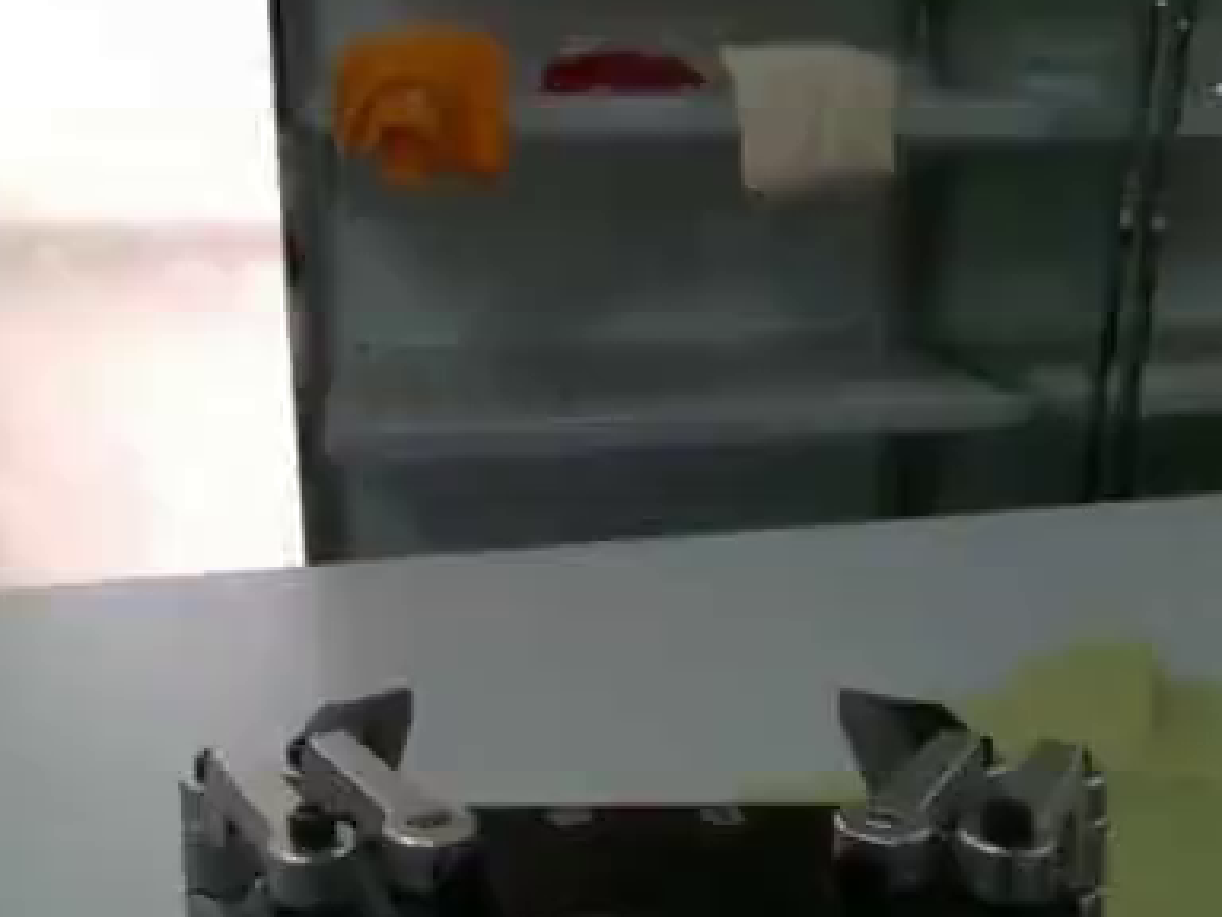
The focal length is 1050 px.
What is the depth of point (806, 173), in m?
1.21
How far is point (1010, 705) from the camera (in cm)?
49.9
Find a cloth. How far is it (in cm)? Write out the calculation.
Pixel: (421, 87)
Edge pixels: (338, 105), (507, 105)
Span in the image = 507 - 338 = 169 px
True span ≈ 17.7 cm
Depth = focal length · true span / span in the image = 1050 · 17.7 / 169 = 110.0 cm
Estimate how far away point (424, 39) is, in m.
1.09
